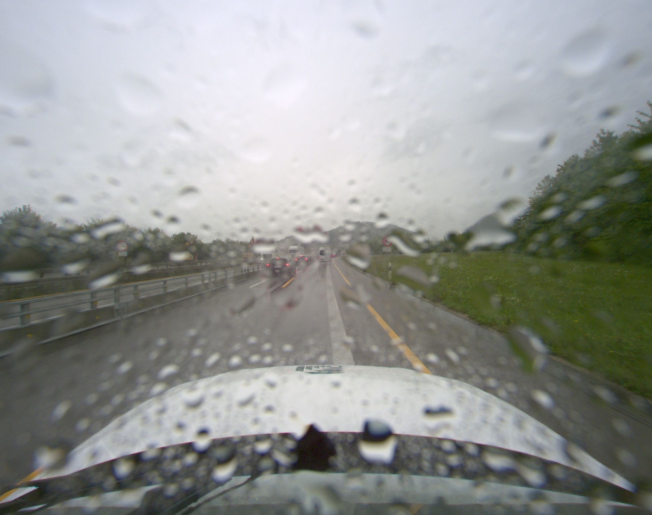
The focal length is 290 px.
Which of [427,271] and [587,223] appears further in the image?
[587,223]

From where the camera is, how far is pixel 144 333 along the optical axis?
831 centimetres

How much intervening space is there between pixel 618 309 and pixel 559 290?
11.7 feet

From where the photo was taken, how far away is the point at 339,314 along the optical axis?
24.7ft

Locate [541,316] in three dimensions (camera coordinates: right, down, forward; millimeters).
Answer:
(4919, 1316, 6886)

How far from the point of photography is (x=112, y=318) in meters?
6.68

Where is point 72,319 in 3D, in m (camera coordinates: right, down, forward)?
(-5.31, 1.28, 5.95)

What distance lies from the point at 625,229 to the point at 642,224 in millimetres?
5092

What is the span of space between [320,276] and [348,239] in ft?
78.1

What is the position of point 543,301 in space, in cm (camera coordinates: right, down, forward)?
(678, 135, 939)

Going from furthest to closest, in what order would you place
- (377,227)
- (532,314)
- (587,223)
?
1. (587,223)
2. (377,227)
3. (532,314)

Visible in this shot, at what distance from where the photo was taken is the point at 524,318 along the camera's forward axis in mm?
6505

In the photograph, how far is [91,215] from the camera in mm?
18603

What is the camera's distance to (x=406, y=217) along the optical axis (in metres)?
20.1

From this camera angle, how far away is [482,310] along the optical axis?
7.48 meters

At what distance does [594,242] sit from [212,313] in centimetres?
3293

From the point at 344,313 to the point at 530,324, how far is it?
393 cm

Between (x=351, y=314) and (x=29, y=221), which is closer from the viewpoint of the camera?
(x=351, y=314)

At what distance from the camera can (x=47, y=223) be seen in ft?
127

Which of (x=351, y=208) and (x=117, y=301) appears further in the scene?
(x=351, y=208)

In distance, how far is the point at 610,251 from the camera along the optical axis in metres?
25.6

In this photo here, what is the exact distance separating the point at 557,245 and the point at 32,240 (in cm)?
6290

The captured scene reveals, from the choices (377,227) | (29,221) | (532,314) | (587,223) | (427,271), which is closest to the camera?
(532,314)
